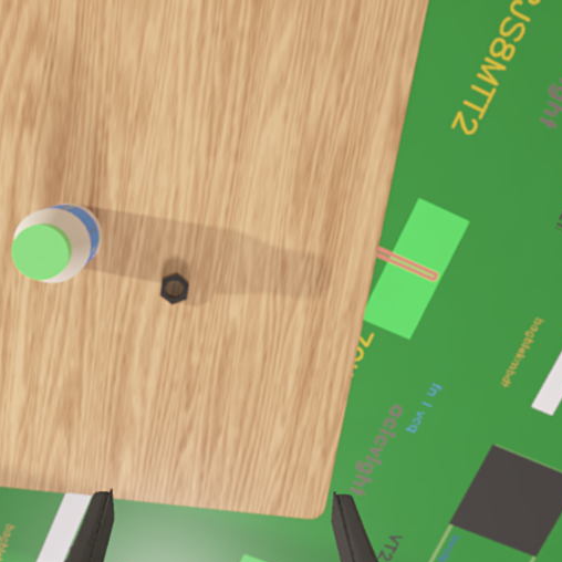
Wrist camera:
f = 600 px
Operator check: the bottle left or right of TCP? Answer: left
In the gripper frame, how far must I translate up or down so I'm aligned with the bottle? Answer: up by 4 cm
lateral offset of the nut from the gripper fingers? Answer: left by 3 cm
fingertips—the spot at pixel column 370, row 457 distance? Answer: approximately 32 cm
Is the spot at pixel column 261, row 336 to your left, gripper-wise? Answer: no
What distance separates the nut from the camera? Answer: approximately 42 cm
